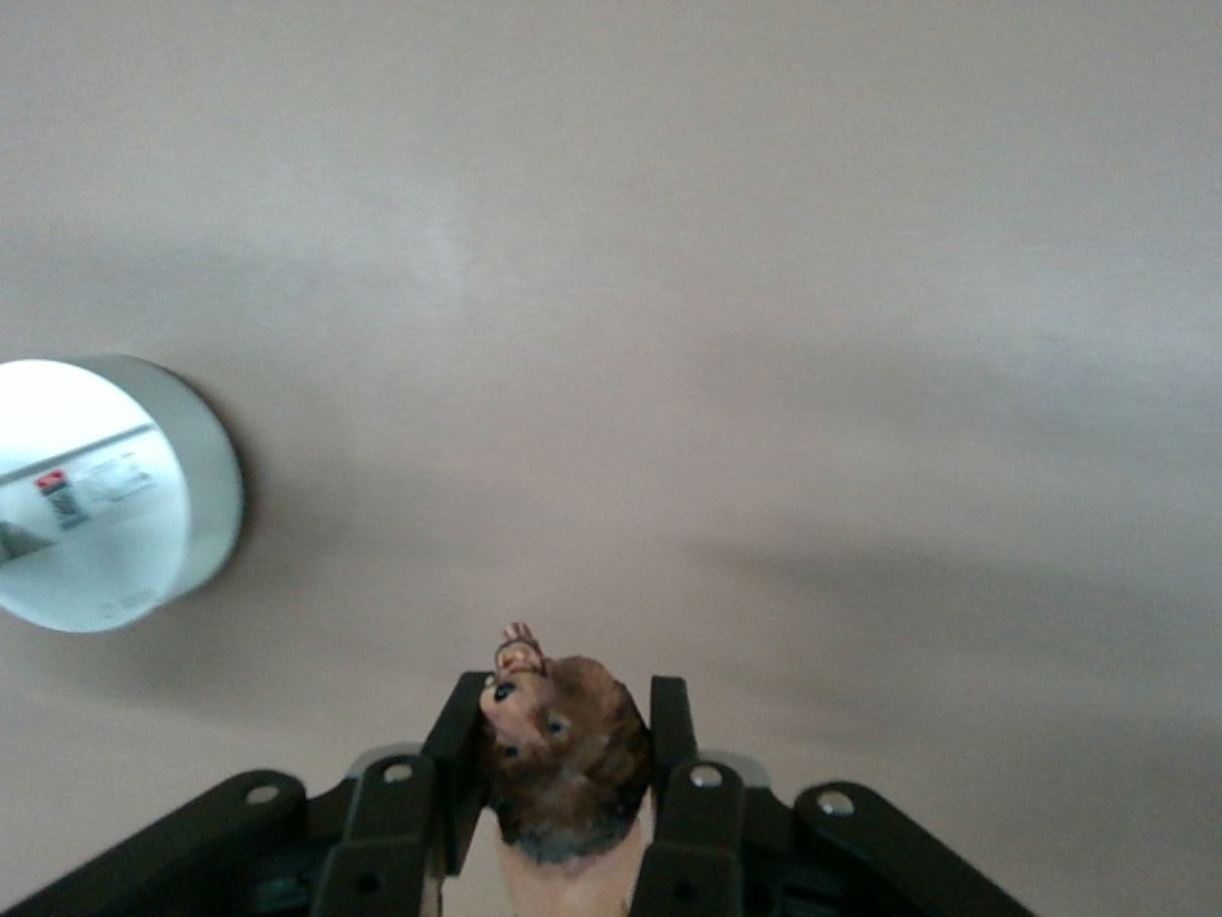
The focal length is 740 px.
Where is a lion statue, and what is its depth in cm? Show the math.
Pixel: (562, 757)
Edges: (486, 775), (650, 764)
Apparent size = √((650 - 486)² + (775 - 764)²) = 164 px
Actual size ≈ 2.9 cm
Distance from the camera = focal length · actual size / apparent size = 740 · 2.9 / 164 = 13.1 cm
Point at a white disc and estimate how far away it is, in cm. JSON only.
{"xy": [107, 493], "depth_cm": 30.7}
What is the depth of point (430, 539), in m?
0.328
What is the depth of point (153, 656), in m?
0.355
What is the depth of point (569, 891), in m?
0.134
